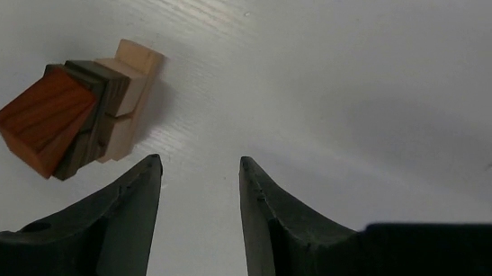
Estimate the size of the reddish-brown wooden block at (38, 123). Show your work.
Real span ≈ 4.9 cm
Opposite edges: (15, 153), (73, 80)
Apparent span = √((73 - 15)² + (153 - 80)²) = 93 px
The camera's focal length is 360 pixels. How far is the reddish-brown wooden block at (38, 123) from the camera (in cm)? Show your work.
Distance = focal length · real span / apparent span = 360 · 4.9 / 93 = 19.0 cm
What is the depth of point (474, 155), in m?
0.240
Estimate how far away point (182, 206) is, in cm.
28.7
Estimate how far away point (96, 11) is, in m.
0.273
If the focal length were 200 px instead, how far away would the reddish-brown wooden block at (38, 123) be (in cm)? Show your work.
Distance = focal length · real span / apparent span = 200 · 4.9 / 93 = 10.5 cm
